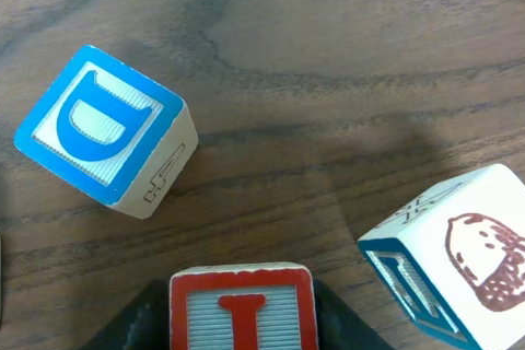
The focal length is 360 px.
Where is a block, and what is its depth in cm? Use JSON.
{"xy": [105, 131], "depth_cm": 7.9}
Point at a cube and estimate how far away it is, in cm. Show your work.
Position in the image: (242, 305)
Endpoints: (171, 317), (314, 317)
Apparent size = 314 - 171 = 143 px
Physical size ≈ 2.9 cm
Distance = focal length * physical size / apparent size = 360 * 2.9 / 143 = 7.3 cm
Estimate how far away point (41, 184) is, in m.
0.108
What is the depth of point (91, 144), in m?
0.078
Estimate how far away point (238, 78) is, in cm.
11.5
